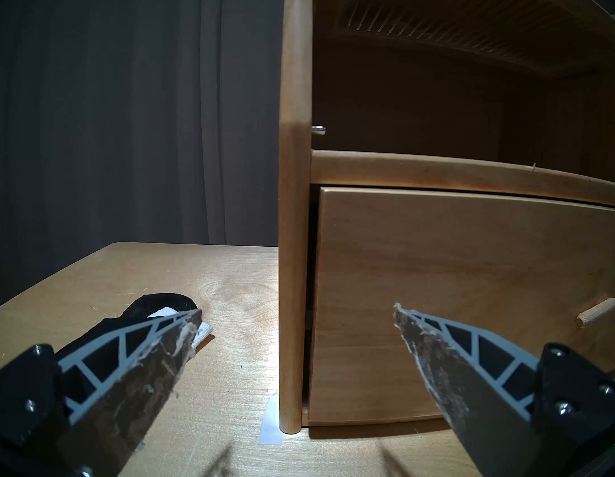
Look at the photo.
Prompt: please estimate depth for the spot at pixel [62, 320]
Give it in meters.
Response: approx. 0.25 m

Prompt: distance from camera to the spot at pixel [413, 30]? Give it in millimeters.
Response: approx. 287 mm

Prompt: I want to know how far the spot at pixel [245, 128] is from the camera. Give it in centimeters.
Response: approx. 96 cm

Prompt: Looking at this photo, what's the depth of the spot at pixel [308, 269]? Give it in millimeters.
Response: approx. 142 mm

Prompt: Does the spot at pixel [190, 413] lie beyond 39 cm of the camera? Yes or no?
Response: no

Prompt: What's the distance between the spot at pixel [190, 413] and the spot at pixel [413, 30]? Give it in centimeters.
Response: approx. 44 cm

